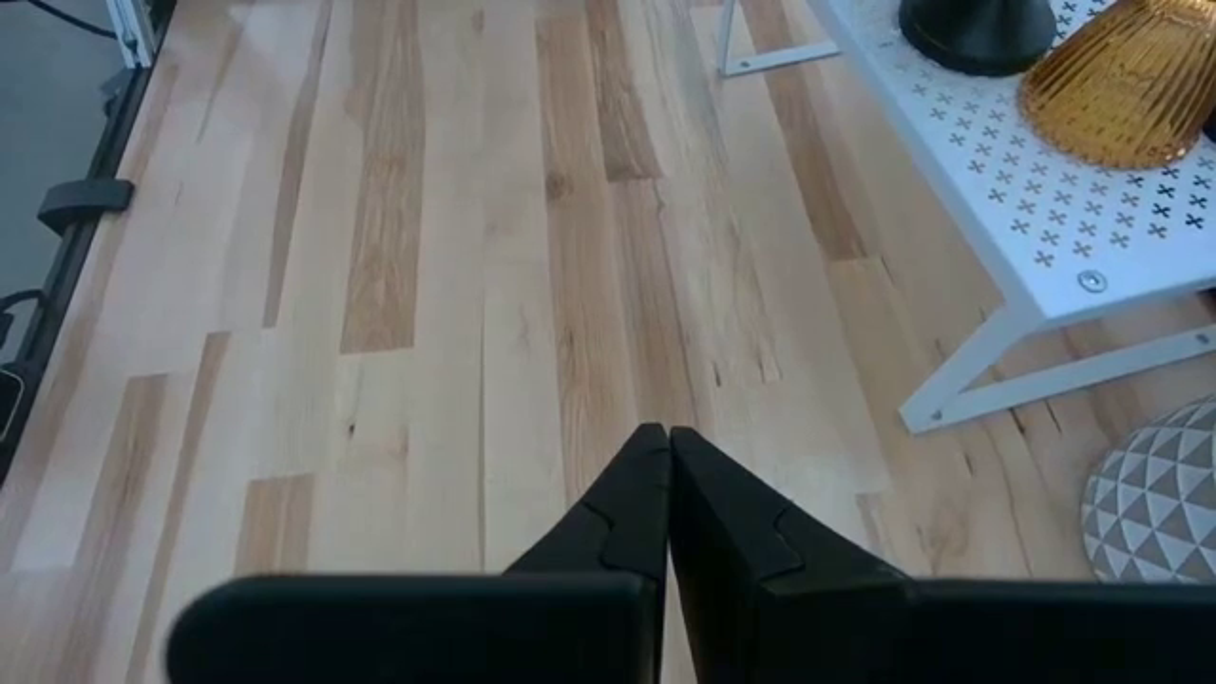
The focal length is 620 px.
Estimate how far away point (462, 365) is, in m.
0.373
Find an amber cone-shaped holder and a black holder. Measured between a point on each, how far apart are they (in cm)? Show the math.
Amber cone-shaped holder: pixel (1116, 97), depth ≈ 23.7 cm
Black holder: pixel (985, 37), depth ≈ 27.3 cm
Gap in the image plane ≈ 5.1 cm
Depth gap = 27.3 - 23.7 = 3.6 cm
Total distance = sqrt(gap in the image plane^2 + depth gap^2) = sqrt(5.1^2 + 3.6^2) = 6.2 cm
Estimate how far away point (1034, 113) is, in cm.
25.7
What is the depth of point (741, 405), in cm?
35.4
